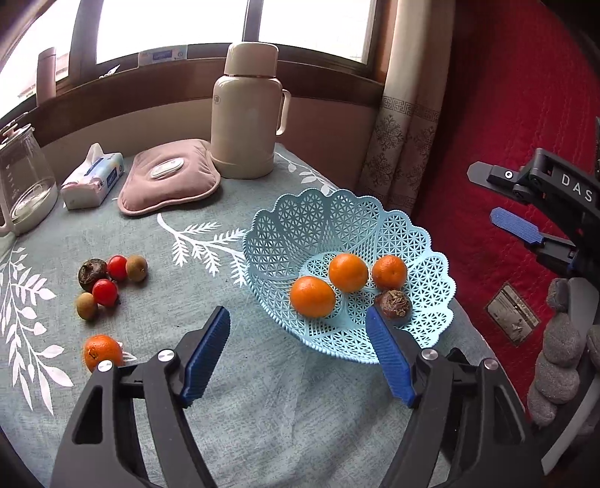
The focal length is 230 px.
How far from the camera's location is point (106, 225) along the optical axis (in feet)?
0.82

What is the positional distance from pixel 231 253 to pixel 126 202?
0.652ft

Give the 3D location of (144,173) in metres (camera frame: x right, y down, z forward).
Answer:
(-0.260, -0.125, 0.314)

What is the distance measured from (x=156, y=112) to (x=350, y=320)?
2.012 ft

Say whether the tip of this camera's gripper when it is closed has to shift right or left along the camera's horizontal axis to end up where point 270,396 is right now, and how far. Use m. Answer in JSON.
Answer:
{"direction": "left", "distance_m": 0.022}

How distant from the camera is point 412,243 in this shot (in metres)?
0.27

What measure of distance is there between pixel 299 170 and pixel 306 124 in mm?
366

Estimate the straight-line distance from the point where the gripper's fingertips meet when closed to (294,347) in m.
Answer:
0.08

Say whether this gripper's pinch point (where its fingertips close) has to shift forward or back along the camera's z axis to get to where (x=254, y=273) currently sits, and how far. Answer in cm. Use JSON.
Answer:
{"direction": "forward", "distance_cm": 6.3}

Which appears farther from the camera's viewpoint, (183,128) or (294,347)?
(183,128)

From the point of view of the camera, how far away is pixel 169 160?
0.33 meters

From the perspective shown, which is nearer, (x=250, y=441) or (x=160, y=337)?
(x=250, y=441)

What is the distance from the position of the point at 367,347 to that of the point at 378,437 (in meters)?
0.08

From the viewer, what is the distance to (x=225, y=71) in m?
0.29

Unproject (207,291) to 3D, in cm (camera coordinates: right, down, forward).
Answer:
(-9.1, 4.4, 21.8)

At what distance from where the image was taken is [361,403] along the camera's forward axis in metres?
0.15

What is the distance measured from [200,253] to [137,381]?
0.668 feet

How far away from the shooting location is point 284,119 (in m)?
0.42

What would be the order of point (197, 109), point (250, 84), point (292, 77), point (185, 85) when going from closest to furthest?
point (250, 84), point (185, 85), point (197, 109), point (292, 77)

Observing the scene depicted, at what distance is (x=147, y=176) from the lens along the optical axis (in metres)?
0.31

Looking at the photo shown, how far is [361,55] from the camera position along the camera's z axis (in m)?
0.70

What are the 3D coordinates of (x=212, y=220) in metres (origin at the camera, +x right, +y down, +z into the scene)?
(-0.114, -0.036, 0.295)

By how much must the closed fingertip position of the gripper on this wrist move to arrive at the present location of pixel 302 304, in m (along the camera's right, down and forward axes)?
(0.005, 0.014, 0.065)

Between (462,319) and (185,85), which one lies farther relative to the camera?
(185,85)

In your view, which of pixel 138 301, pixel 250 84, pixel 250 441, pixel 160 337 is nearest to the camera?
pixel 250 441

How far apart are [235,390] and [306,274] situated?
14.4 cm

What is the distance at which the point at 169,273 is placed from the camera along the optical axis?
0.22 meters
